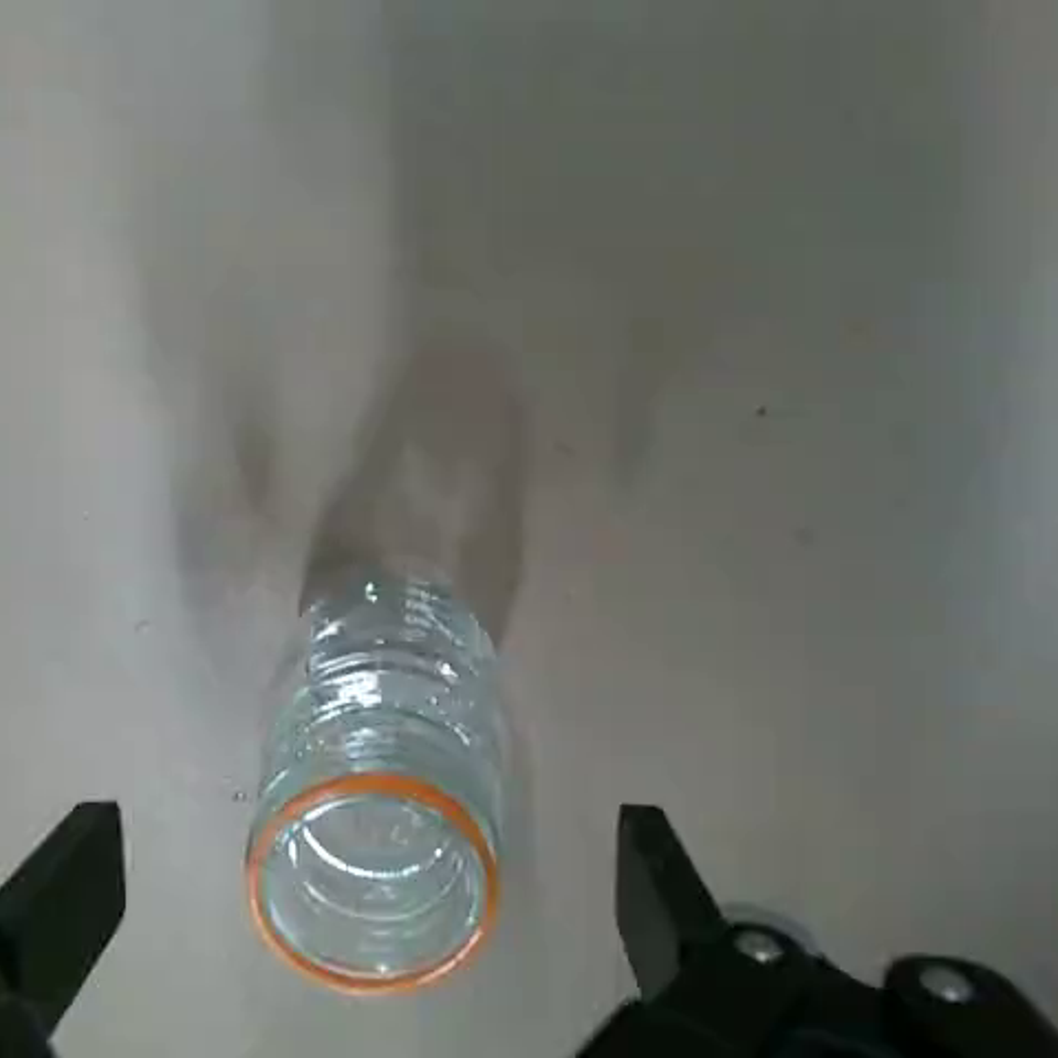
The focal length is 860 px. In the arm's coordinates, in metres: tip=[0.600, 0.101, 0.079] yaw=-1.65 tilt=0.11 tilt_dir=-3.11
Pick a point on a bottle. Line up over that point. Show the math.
Bottle: pixel (375, 836)
Spot straight below the gripper: (375, 818)
Gap right in the image ≈ 0.001 m
Gap up in the image ≈ -0.002 m
Image right, in the arm's axes = (cos(yaw), sin(yaw)) = (cos(-1.65), sin(-1.65)) = (-0.079, -0.997)
Image up, in the arm's axes = (-sin(yaw), cos(yaw)) = (0.997, -0.079)
Move = gap right × image right + gap up × image up = 0.001 × (-0.079, -0.997) + (-0.002) × (0.997, -0.079) = (-0.002, -0.001) m
Goal = tip + move = (0.600, 0.101) + (-0.002, -0.001) = (0.598, 0.100) m
Distance to move = √((-0.002)² + (-0.001)²) = 0.002 m
Lined up already (within 0.02 m)? 0.002 < 0.02, so yes
